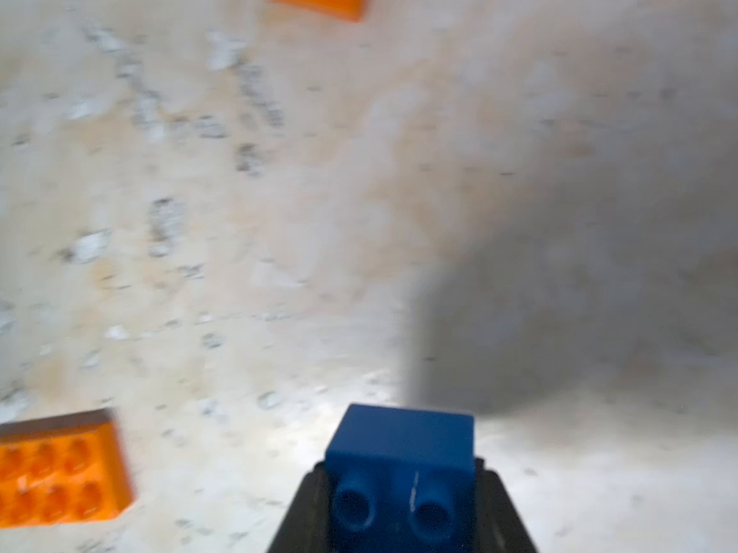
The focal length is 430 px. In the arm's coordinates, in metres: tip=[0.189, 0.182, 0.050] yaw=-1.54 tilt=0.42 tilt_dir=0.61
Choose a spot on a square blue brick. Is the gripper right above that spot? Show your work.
Square blue brick: at (401, 463)
Where the gripper would land: (389, 497)
Offset right in the image ≈ 0.005 m
Offset up in the image ≈ 0.014 m
Image right, in the arm's axes = (cos(yaw), sin(yaw)) = (cos(-1.54), sin(-1.54)) = (0.031, -1.000)
Image up, in the arm's axes = (-sin(yaw), cos(yaw)) = (1.000, 0.031)
Move = offset right · image right + offset up · image up = 0.005 · (0.031, -1.000) + 0.014 · (1.000, 0.031) = (0.014, -0.005) m
Goal = tip + move = (0.189, 0.182) + (0.014, -0.005) = (0.203, 0.177) m
Length of the move = √(0.014² + (-0.005)²) = 0.015 m
Lined up (within 0.02 m)? 0.015 < 0.02, so yes
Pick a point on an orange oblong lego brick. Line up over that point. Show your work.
Orange oblong lego brick: at (45, 474)
Where the gripper would land: (389, 497)
Offset right in the image ≈ -0.138 m
Offset up in the image ≈ -0.035 m (measured parallel to the ground, though from here the point appears above the landing spot)
Image right, in the arm's axes = (cos(yaw), sin(yaw)) = (cos(-1.54), sin(-1.54)) = (0.031, -1.000)
Image up, in the arm's axes = (-sin(yaw), cos(yaw)) = (1.000, 0.031)
Move = offset right · image right + offset up · image up = -0.138 · (0.031, -1.000) + (-0.035) · (1.000, 0.031) = (-0.039, 0.137) m
Goal = tip + move = (0.189, 0.182) + (-0.039, 0.137) = (0.150, 0.319) m
Length of the move = √((-0.039)² + 0.137²) = 0.142 m
Lined up already (within 0.02 m)? 0.142 ≥ 0.02, so no
